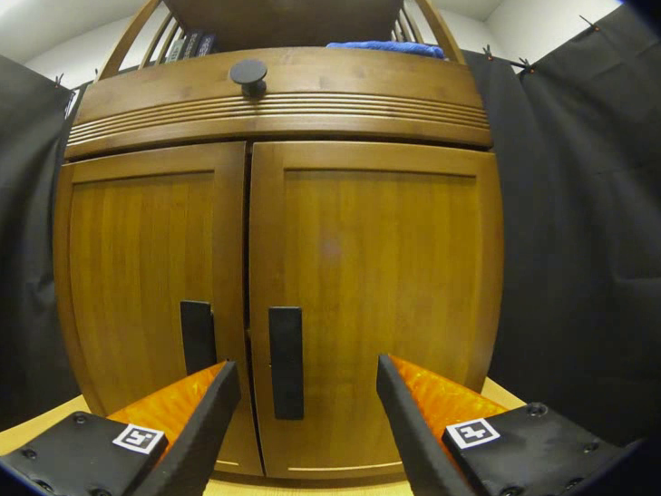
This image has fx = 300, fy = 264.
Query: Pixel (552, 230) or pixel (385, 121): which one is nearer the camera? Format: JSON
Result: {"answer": "pixel (385, 121)"}
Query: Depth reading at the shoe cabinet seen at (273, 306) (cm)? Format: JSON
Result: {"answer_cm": 29.2}
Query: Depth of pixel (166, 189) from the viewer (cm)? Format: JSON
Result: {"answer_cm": 28.1}
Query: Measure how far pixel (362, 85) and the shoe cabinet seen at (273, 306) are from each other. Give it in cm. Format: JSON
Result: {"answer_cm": 30.7}
